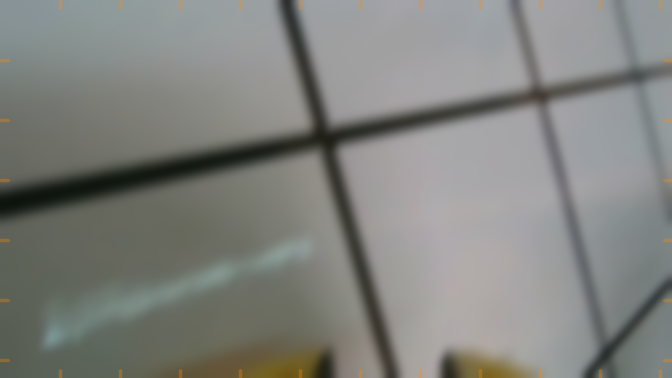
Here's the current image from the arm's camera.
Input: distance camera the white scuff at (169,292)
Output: 0.087 m
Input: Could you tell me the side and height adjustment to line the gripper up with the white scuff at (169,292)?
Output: left by 0.038 m; up by 0.018 m
